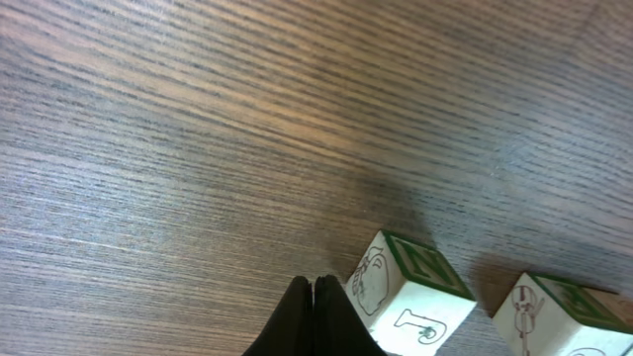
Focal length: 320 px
Is pixel <230, 240> less than 20 cm away from where the picture was taken? Reply YES or NO.
YES
Tell me how far into the scene pixel <462, 87> sits, measured from the camera. Answer in centimetres. Leave out the unit.
10.6
Report the depth value at pixel <461, 271>. Answer in centimetres. Leave out the unit.
13.7
What distance is there between pixel <462, 87> and pixel <461, 271>? Answer in centimetres. Leave out the unit.
7.8
Find the distance between pixel <519, 212> and the camera. Answer in centimetres. Leave out the unit.
12.8
Depth reading at pixel <295, 17>? Answer in centimetres. Leave out the unit.
9.3
Please report the distance between the lens and pixel <466, 118>. Answer in centimetres. Leave out the unit.
11.0
